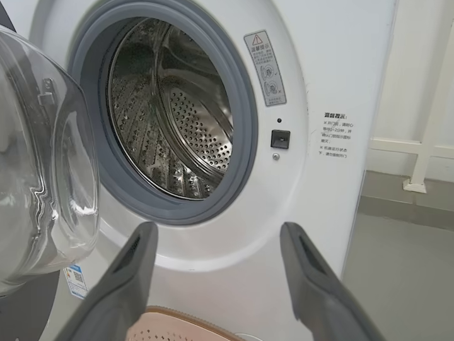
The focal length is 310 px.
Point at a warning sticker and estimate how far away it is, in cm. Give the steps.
Position in the image: (258, 43)
Opposite edges: (255, 33), (278, 104)
Size in the image = √((278 - 255)² + (104 - 33)²) = 75 px
Actual size ≈ 8.4 cm
Depth = focal length × actual size / size in the image = 310 × 8.4 / 75 = 34.7 cm
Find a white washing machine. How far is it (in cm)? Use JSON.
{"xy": [300, 6], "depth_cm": 29.8}
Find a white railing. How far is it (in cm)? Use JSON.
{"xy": [424, 148], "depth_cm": 100.4}
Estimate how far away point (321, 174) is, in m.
0.351
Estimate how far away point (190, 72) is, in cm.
73.0
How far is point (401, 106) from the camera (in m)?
1.041
